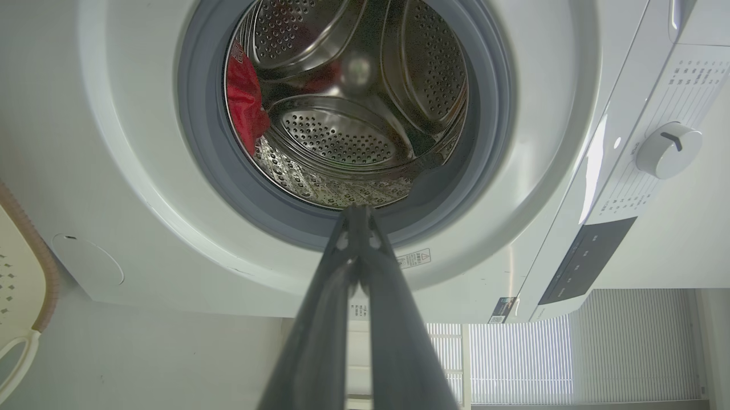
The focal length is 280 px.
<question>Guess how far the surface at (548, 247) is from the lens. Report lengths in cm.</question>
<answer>Around 35.3 cm</answer>
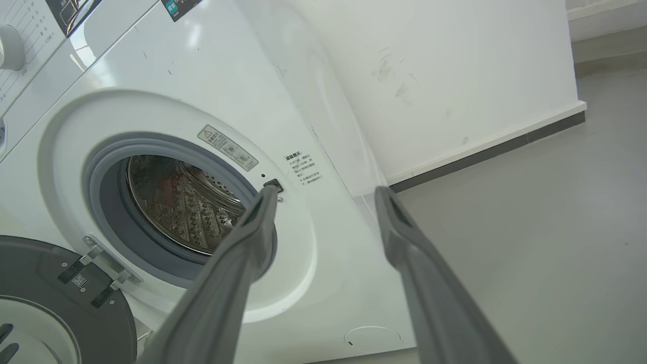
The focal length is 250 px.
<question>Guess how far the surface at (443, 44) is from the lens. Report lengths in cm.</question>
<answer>Around 74.6 cm</answer>
